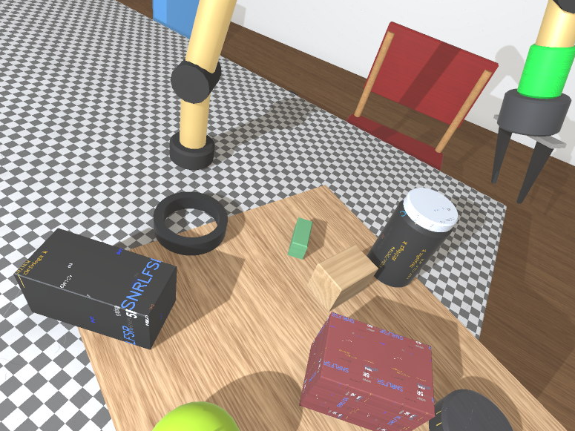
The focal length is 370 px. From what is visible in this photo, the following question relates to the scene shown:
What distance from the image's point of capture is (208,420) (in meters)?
0.300

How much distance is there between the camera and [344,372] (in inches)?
13.64

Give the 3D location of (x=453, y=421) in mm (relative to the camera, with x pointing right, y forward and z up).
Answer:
(173, 384, -215)

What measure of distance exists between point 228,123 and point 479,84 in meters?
1.076

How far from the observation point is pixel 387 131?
5.220ft

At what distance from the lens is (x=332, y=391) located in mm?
352

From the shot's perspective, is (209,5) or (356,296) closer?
(209,5)

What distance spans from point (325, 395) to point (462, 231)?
0.442 m

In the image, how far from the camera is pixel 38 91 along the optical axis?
2.176 ft

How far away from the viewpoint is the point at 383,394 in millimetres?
340

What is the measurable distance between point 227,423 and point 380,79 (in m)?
1.458

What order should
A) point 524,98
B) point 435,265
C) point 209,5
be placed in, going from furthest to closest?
point 435,265
point 524,98
point 209,5

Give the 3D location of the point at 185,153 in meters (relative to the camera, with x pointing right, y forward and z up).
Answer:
(-0.162, 0.587, 0.098)

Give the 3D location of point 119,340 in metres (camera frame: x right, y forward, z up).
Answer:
(-0.180, 0.397, -0.134)

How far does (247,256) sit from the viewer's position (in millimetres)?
515

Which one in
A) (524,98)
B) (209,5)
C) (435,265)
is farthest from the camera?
(435,265)

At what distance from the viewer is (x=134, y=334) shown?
37.9 cm

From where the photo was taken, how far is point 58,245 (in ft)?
1.238

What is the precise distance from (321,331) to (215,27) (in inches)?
15.38

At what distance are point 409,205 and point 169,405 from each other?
1.138 feet

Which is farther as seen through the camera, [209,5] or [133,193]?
[133,193]

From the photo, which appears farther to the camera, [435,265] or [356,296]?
[435,265]

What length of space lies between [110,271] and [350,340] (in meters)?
0.250
